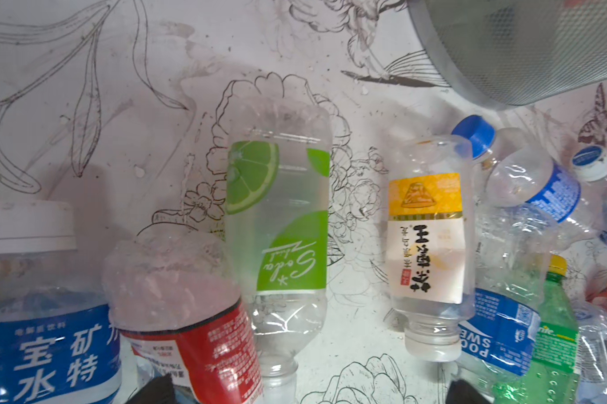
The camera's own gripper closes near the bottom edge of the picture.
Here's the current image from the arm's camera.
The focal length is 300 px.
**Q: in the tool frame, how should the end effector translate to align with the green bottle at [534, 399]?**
18.6 centimetres right and 14.4 centimetres down should do it.

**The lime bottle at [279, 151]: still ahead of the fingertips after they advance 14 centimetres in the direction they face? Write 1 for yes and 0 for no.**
0

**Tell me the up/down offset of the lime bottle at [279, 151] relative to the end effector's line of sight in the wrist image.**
5.0 centimetres up relative to the gripper axis.

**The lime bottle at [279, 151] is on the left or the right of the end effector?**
Hmm, left.

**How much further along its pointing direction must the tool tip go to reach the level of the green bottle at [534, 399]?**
Approx. 9.8 centimetres.

